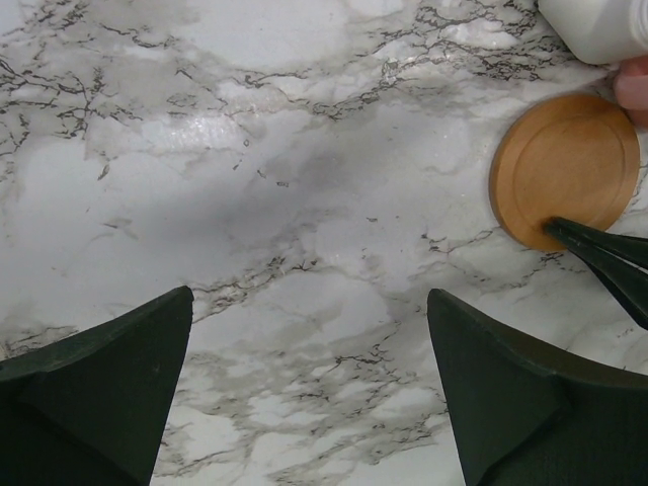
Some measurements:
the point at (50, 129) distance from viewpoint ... 8 inches.
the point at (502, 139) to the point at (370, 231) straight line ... 4 inches.
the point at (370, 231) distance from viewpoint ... 9 inches.
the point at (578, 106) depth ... 9 inches.
